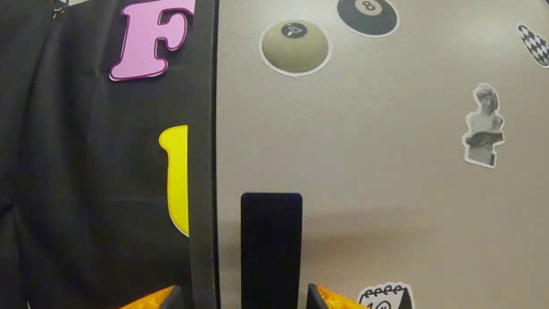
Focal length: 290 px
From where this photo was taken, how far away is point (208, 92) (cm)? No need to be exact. 18 cm.
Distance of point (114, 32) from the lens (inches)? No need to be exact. Depth: 31 in.
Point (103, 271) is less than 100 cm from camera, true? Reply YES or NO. YES
